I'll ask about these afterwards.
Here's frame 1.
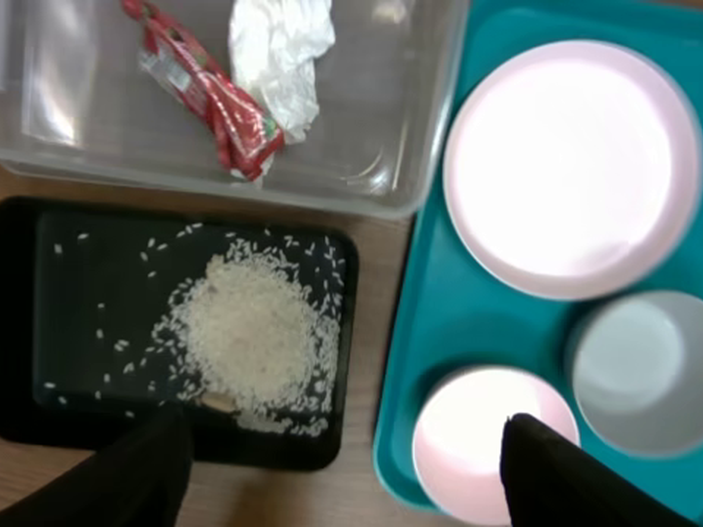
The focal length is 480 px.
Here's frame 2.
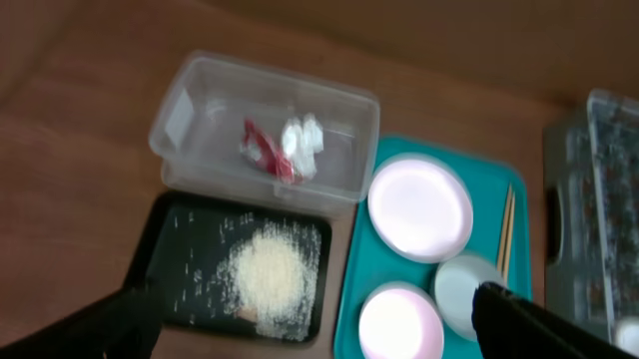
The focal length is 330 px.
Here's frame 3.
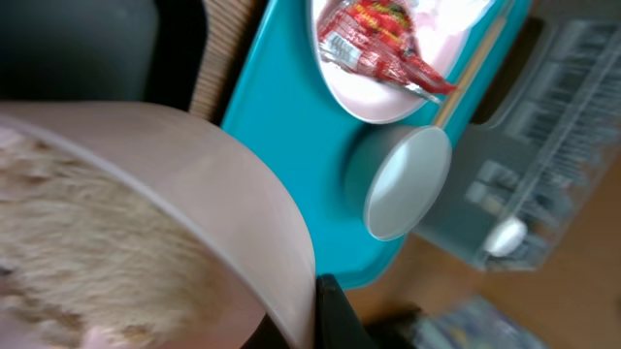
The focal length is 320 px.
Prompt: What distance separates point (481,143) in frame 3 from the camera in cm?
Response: 41.5 centimeters

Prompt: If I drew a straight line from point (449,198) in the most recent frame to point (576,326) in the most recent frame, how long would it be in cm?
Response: 68.8 centimeters

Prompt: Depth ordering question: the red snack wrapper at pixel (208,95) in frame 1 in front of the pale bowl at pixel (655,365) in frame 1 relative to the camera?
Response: yep

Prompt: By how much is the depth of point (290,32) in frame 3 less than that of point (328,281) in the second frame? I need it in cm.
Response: 28.8 centimeters

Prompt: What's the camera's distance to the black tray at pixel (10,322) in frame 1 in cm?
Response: 36.1 centimeters

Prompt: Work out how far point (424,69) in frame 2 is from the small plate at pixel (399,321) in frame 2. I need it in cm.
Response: 52.4 centimeters

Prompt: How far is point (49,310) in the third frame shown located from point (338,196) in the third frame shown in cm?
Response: 24.1 centimeters

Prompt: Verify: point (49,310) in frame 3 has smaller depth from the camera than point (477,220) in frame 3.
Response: yep

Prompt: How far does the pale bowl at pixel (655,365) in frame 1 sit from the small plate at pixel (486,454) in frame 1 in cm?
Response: 15.2 centimeters

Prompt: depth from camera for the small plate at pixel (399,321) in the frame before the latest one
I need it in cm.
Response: 48.0 centimeters

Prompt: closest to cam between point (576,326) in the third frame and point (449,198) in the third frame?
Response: point (449,198) in the third frame

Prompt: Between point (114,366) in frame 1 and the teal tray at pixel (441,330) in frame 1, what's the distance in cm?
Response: 26.8 centimeters

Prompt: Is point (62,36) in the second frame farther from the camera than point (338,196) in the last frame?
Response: yep

